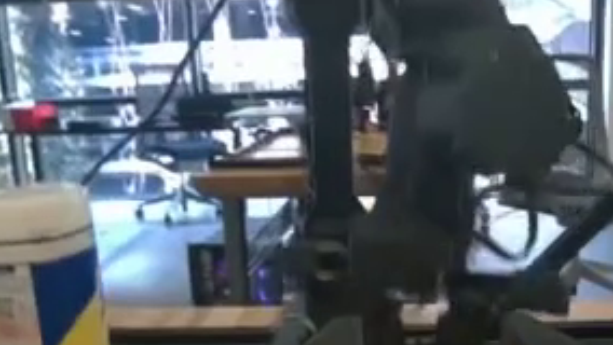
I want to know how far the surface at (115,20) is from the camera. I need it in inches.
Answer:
roughly 187.1 inches
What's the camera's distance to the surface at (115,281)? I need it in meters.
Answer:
roughly 3.682 meters
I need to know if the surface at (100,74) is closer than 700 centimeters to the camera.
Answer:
yes
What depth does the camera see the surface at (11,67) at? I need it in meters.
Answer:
roughly 4.882 meters
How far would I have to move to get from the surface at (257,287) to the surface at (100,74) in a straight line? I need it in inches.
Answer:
roughly 113.1 inches
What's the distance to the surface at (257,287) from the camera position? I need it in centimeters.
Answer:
roughly 240.0 centimeters
